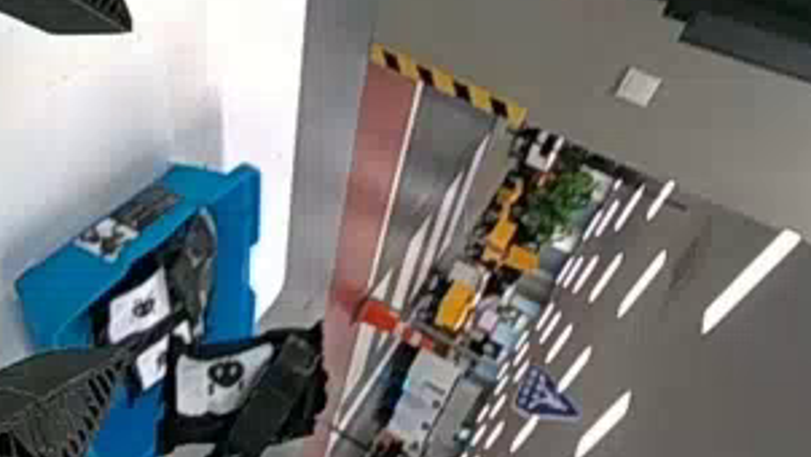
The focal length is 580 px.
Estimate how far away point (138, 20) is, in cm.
42.8
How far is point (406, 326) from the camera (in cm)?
512.3
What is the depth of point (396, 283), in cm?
623.8
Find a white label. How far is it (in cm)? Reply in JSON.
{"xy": [140, 307], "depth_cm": 52.4}
